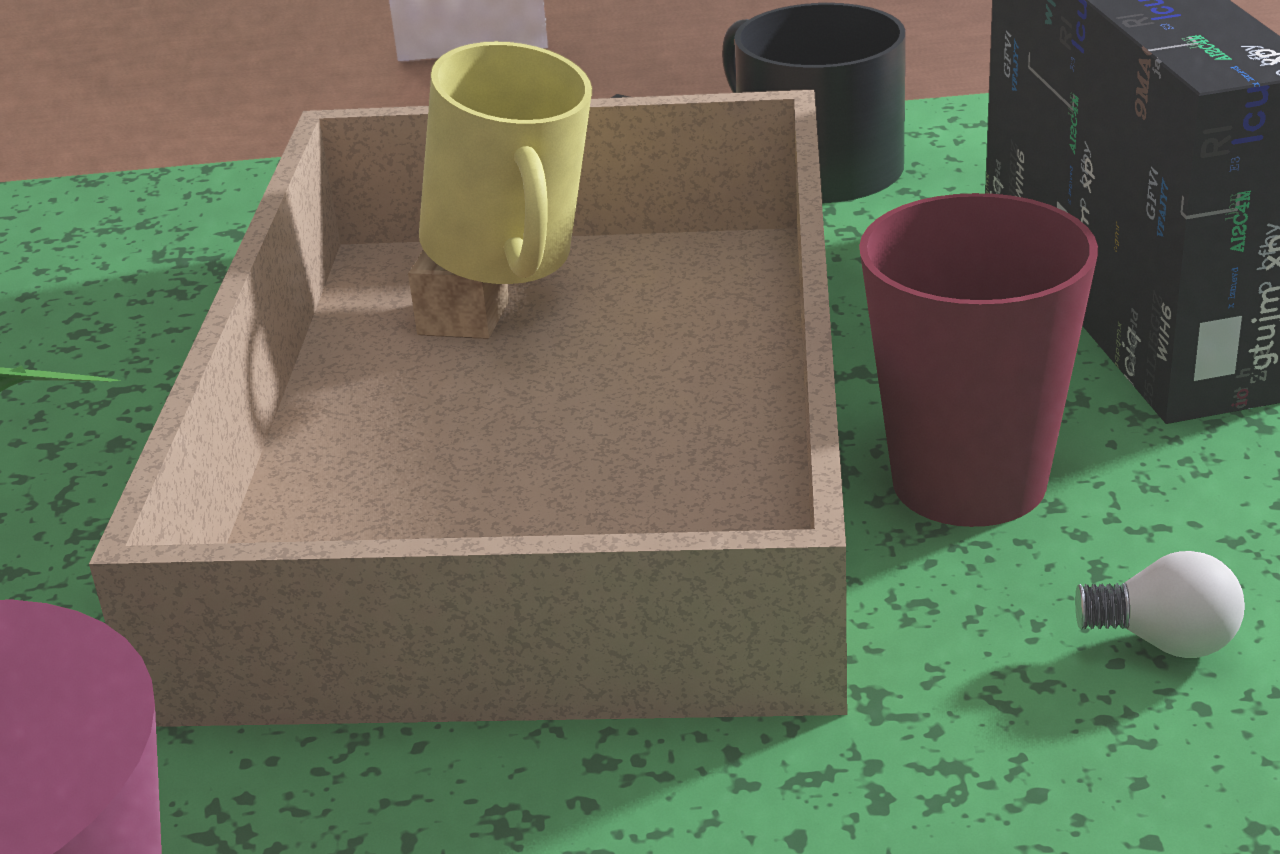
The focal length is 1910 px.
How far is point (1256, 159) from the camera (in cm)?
75.9
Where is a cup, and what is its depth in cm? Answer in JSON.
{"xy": [975, 356], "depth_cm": 71.4}
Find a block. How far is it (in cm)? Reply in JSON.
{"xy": [453, 302], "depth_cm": 90.6}
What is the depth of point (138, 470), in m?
0.707
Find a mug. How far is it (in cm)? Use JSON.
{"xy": [840, 91], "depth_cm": 98.3}
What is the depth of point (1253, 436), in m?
0.810
